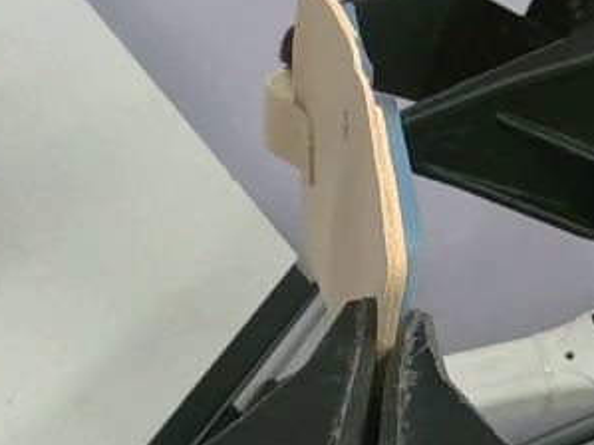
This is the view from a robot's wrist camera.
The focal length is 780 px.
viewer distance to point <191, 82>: 878 millimetres
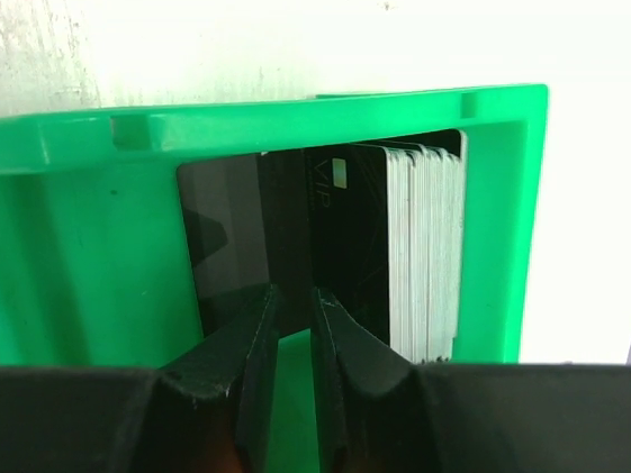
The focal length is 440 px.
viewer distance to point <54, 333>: 154 millimetres
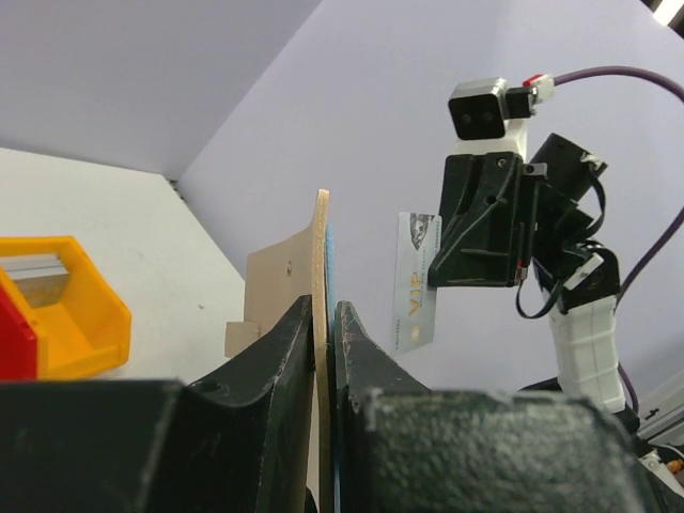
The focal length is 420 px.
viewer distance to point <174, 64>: 796 millimetres
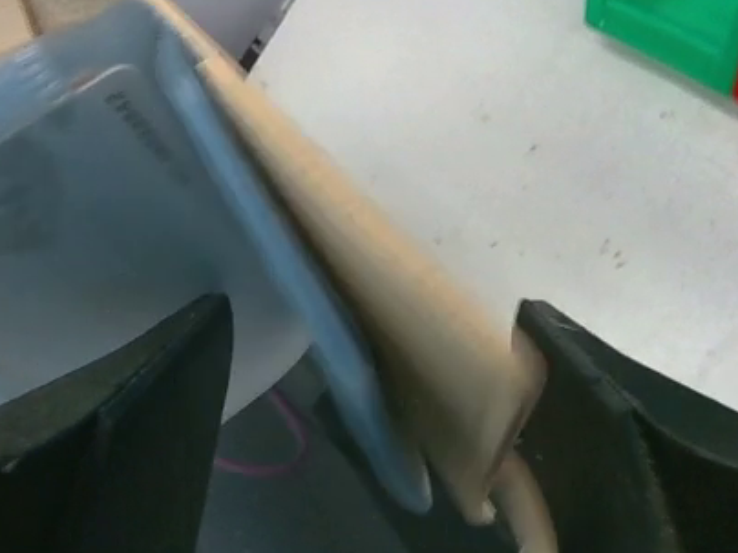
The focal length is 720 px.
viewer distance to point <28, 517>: 67 millimetres
